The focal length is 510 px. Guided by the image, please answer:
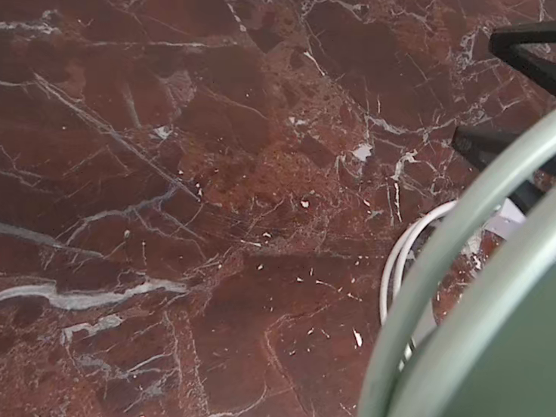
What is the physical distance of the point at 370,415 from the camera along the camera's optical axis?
0.280 feet

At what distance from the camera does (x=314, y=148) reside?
45.4cm

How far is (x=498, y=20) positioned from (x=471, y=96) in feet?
0.397

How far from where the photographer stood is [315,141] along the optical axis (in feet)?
1.497

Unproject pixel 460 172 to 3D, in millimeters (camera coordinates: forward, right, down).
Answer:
(495, 189, -35)

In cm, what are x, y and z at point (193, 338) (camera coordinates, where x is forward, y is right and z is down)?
(38.4, -5.5, 8.6)

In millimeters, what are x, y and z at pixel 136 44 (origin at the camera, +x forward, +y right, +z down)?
(433, -108, -123)

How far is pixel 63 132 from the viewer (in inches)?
15.71

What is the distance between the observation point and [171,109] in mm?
427

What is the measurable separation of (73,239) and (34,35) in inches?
5.81

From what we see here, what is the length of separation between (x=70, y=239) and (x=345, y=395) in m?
0.226

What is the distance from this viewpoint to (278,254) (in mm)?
418

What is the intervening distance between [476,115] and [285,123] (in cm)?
22.0

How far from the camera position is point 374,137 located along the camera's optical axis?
47.6 centimetres

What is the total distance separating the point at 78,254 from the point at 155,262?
49 mm

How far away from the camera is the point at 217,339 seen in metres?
0.388

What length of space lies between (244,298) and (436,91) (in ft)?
0.935

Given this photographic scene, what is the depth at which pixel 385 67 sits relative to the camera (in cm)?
50.3
